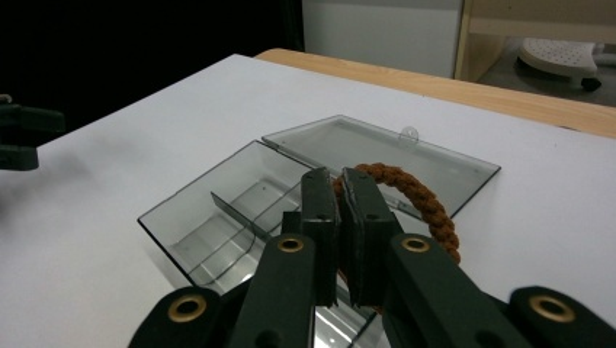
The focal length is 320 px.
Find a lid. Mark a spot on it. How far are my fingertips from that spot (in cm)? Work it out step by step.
Where the fingertips would meet: pixel (332, 192), depth ≈ 11.2 cm
Lid: pixel (336, 142), depth ≈ 34.5 cm
Forward = object depth - fingertip depth = 34.5 - 11.2 = 23.3 cm
Right of the fingertips ≈ 2.3 cm
Down from the fingertips ≈ -4.0 cm
Distance = √(forward² + right² + down²) = √(23.3² + 2.3² + (-4.0)²) = 23.8 cm
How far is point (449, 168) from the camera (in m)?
0.285
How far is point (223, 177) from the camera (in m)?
0.281
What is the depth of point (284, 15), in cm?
148.3
